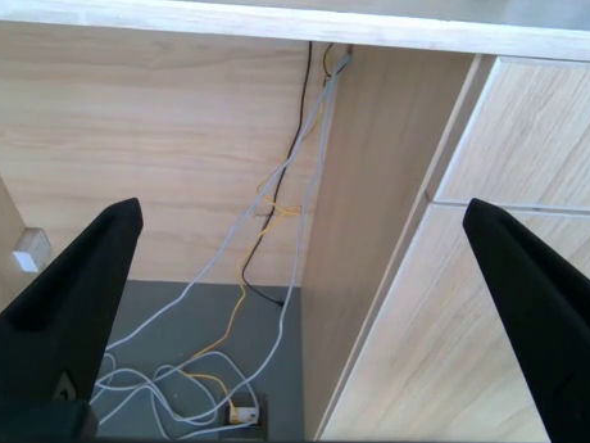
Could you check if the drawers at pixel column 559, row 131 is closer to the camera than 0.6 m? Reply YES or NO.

YES

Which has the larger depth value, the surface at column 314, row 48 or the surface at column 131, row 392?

the surface at column 131, row 392

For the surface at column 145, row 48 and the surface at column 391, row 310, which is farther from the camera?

the surface at column 145, row 48

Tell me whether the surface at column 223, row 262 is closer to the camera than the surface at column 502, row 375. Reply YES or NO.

NO

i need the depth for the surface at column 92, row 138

0.891 m

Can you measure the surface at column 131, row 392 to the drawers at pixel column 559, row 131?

1.017 m

